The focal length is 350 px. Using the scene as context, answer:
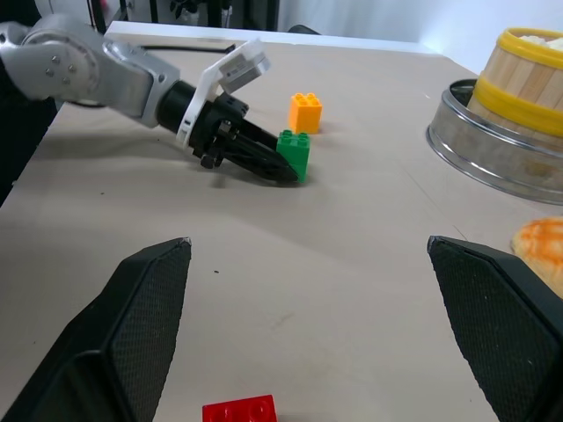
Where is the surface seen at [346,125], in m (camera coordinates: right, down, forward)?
(0.090, -0.112, 0.456)

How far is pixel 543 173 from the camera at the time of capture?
380 millimetres

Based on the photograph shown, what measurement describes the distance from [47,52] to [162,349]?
0.951 feet

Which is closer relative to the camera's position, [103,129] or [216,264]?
[216,264]

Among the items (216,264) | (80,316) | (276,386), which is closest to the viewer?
(80,316)

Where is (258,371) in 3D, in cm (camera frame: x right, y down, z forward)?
(-1.0, 8.9, 19.1)

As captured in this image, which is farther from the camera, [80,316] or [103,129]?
[103,129]

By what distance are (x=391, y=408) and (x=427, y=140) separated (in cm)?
36.2

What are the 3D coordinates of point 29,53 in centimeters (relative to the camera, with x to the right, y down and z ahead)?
(-19.1, -12.2, 26.5)

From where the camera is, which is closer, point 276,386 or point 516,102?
point 276,386

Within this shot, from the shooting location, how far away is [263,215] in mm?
296

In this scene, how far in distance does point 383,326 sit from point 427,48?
0.83 metres

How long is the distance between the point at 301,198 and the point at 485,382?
252mm

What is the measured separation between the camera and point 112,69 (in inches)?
11.44

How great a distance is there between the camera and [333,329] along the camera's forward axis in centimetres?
21.9

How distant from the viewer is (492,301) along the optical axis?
0.241ft

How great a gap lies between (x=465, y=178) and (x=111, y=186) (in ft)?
1.22

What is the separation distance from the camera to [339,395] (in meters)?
0.19

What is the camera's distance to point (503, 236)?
12.50 inches

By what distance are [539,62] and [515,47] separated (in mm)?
30

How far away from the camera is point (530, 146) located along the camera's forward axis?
36.8cm

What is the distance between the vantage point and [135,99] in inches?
12.17

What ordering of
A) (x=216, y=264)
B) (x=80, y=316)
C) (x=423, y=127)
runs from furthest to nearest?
(x=423, y=127) → (x=216, y=264) → (x=80, y=316)
